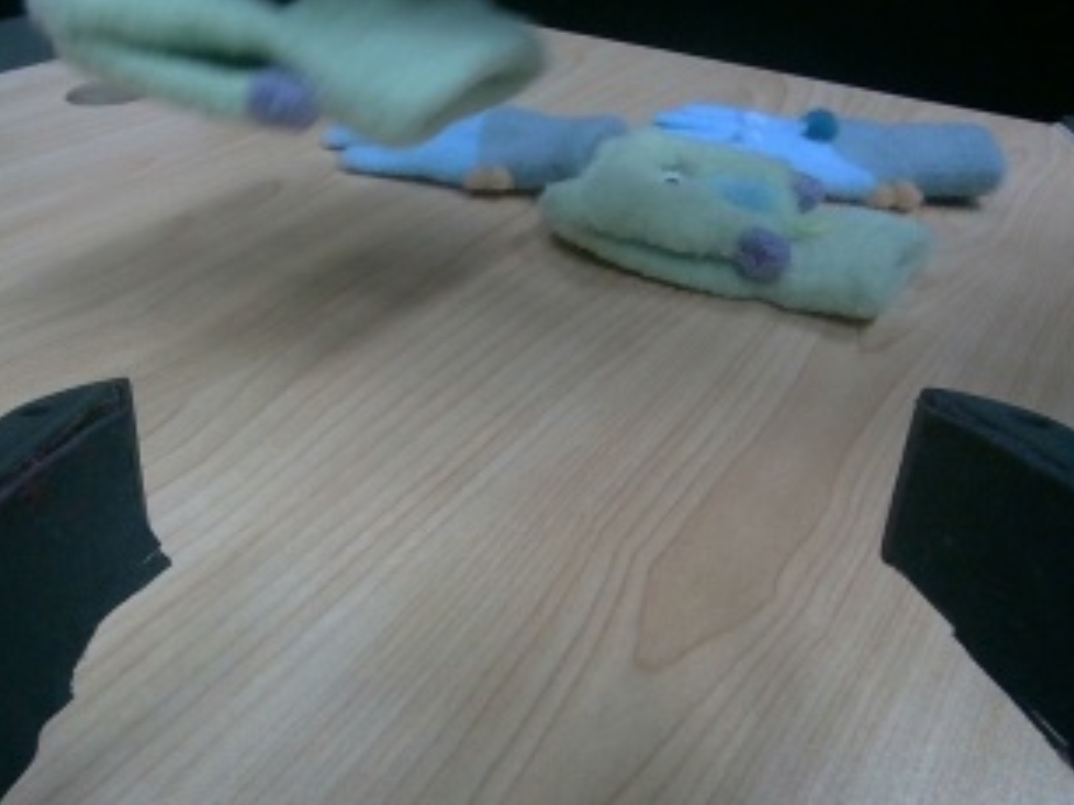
Q: Suppose someone exchanges the positions of the green plush toy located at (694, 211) and the blue glove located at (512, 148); where would the green plush toy sit relative to the blue glove in the photo, right or left? Format: JSON
A: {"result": "left"}
Q: Listing them left to right as the camera sees them, which should I name first, the green plush toy or the blue glove? Format: JSON
A: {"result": "the blue glove"}
